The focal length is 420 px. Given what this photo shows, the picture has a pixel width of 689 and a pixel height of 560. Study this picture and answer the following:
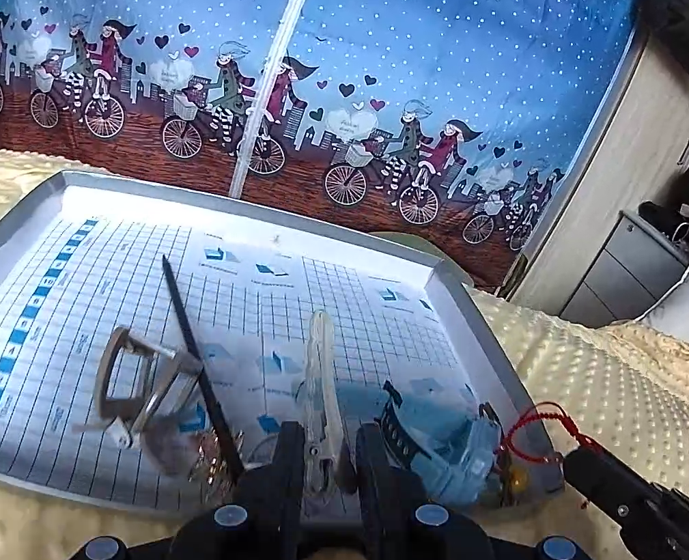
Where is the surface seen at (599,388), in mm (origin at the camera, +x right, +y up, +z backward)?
(255, -100, -353)

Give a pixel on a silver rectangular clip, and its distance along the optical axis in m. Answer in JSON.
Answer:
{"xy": [131, 380], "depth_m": 0.192}

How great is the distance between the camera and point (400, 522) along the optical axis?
0.240ft

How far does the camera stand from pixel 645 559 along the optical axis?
9.8cm

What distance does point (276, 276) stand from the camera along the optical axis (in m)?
0.32

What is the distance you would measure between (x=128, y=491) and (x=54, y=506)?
3.4cm

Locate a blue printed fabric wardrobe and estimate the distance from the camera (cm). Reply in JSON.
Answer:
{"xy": [336, 24], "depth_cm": 72.4}

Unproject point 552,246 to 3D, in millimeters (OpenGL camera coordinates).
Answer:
(622, 113, -1157)

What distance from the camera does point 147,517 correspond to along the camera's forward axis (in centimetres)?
13.5

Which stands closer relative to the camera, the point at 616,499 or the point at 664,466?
the point at 616,499

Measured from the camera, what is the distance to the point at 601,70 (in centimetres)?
81.3

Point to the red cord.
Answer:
(530, 424)

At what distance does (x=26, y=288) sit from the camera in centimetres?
20.5

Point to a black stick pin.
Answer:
(192, 345)

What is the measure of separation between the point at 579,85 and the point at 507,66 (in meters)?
0.22

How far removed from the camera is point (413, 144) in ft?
2.82

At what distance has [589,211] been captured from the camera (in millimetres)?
1090

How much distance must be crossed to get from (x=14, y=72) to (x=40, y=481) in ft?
3.35

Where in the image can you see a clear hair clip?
(320, 359)

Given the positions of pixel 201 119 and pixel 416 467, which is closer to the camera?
pixel 416 467

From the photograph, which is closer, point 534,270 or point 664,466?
point 664,466

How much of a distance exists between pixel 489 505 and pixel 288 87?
30.90 inches
